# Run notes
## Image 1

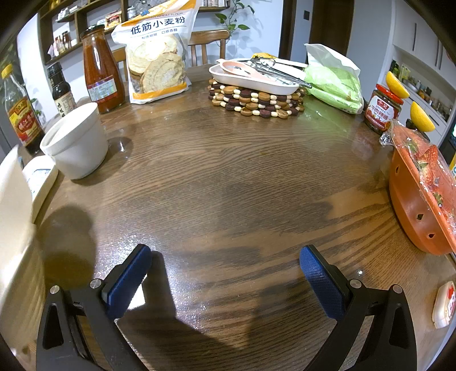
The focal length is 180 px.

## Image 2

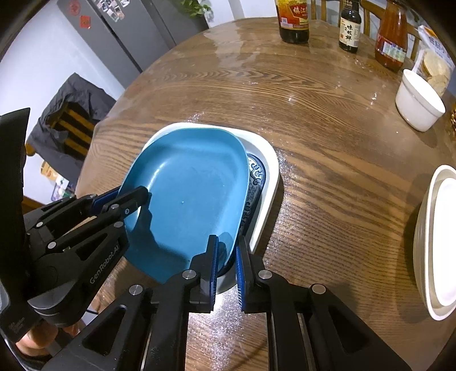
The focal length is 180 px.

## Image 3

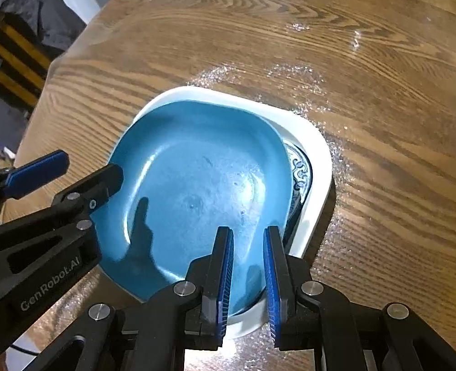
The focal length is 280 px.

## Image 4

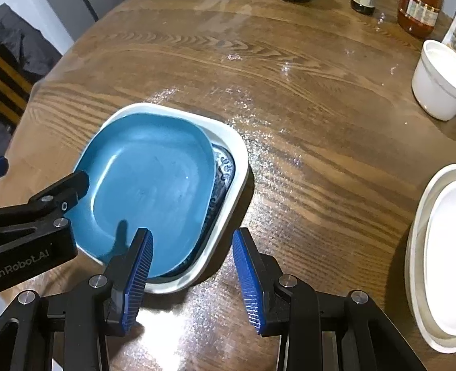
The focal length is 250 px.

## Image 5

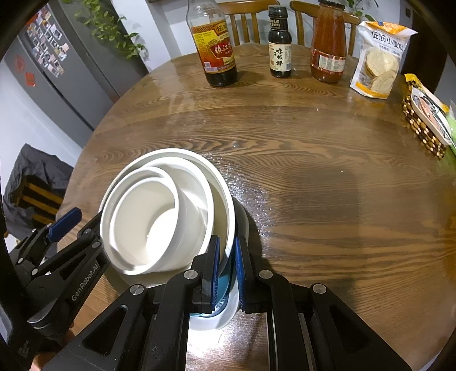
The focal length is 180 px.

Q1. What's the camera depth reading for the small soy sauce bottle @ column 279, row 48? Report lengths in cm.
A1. 22.3

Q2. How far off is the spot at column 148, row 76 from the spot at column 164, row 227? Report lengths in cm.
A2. 50.2

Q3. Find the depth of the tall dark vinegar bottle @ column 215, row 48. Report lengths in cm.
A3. 21.7

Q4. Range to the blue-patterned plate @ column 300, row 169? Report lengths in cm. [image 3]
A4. 17.0

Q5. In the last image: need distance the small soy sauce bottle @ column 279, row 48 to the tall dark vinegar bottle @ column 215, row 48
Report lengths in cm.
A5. 11.6

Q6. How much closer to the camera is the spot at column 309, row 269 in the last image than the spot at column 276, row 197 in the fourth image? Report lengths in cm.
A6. 4.7

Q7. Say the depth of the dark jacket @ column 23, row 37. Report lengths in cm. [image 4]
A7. 53.1

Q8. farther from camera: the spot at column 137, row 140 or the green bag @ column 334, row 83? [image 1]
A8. green bag @ column 334, row 83

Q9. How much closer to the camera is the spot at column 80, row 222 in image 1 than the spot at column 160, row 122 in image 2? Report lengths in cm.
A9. 10.9

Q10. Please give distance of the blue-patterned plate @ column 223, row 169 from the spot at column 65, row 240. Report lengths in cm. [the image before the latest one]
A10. 13.9

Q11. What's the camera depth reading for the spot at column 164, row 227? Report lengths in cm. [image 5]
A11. 16.7

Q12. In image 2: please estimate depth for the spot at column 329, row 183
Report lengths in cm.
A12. 14.5

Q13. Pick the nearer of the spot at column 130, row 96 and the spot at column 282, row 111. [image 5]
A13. spot at column 282, row 111

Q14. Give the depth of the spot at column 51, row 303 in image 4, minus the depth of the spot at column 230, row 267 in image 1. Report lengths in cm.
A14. -4.7

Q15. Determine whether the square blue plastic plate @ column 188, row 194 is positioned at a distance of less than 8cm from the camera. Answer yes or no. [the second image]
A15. No

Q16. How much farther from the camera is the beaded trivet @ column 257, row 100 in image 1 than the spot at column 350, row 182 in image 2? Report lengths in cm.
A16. 7.5

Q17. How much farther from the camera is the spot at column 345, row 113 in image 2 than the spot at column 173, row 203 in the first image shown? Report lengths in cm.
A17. 2.5

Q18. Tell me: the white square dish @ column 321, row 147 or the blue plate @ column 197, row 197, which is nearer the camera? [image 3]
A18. white square dish

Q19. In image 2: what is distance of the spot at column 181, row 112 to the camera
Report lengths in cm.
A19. 22.8

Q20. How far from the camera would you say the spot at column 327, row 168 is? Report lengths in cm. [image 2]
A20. 15.1

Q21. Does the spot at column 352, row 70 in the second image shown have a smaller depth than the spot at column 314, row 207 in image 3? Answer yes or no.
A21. No

